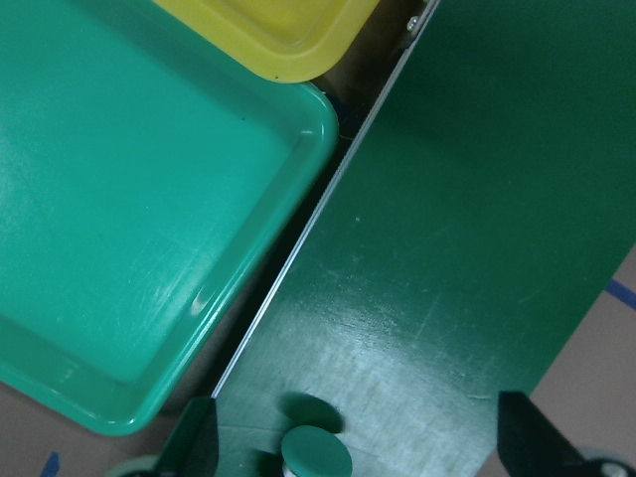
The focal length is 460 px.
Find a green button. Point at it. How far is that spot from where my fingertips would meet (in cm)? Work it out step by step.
Where the fingertips would meet: pixel (354, 405), depth ≈ 16.0 cm
Green button: pixel (314, 452), depth ≈ 24.2 cm
Ahead = object depth - fingertip depth = 24.2 - 16.0 = 8.2 cm
Right of the fingertips ≈ -1.5 cm
Down from the fingertips ≈ 5.5 cm
Total distance = sqrt(ahead^2 + right^2 + down^2) = sqrt(8.2^2 + (-1.5)^2 + 5.5^2) = 10.0 cm
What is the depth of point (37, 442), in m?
0.32
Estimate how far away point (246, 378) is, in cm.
24.2
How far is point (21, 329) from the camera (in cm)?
29.7
